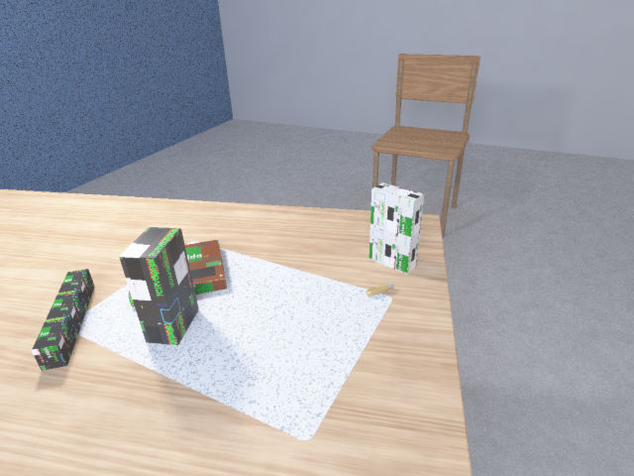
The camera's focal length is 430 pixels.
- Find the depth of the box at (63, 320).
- 0.698 m.
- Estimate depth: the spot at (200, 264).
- 0.866 m.
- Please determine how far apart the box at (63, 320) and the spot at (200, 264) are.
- 0.259 m.
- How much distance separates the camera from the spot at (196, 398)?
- 0.611 m.
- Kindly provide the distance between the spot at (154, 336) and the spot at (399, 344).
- 0.403 m.
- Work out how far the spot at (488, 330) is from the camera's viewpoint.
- 1.654 m.
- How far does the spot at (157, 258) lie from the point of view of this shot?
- 0.621 m.
